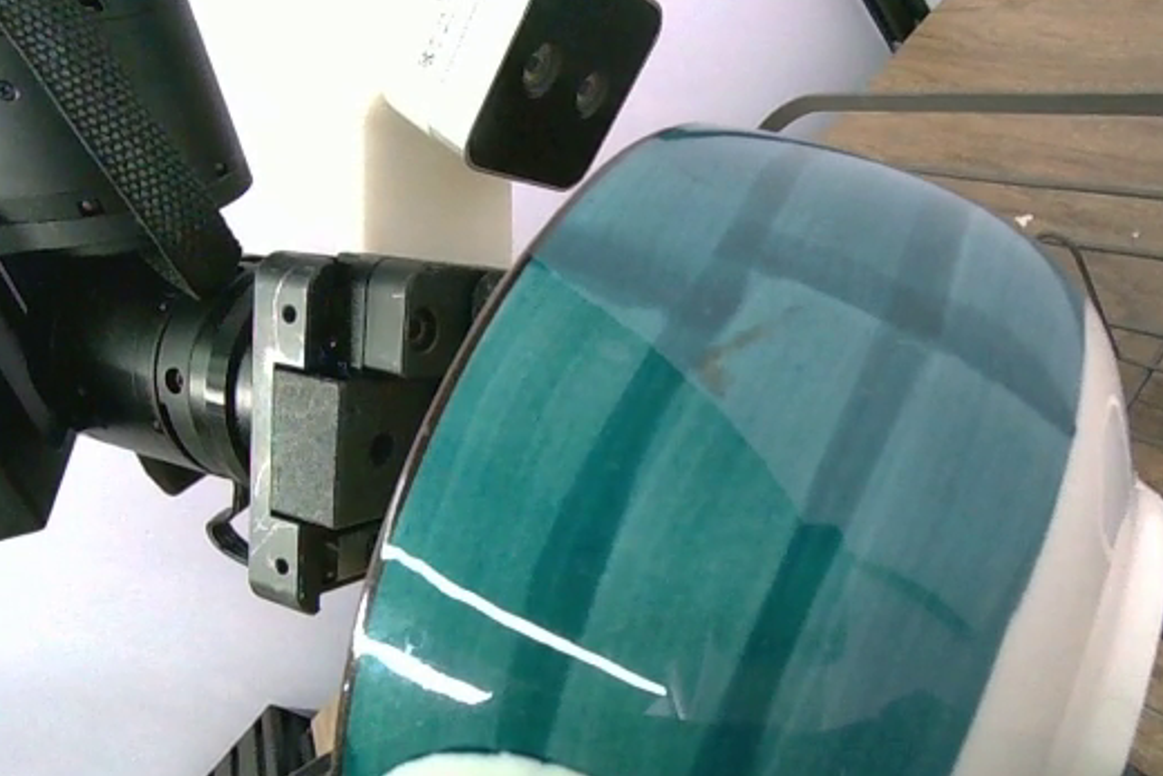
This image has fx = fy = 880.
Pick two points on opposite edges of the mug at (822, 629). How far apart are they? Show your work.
Physical span ≈ 6.8 cm
Edge pixels: (394, 505), (1135, 721)
Apparent span = sqrt((1135 - 394)^2 + (721 - 505)^2) = 772 px
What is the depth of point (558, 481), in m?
0.07
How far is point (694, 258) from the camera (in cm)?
7.5
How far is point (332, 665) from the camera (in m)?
0.70
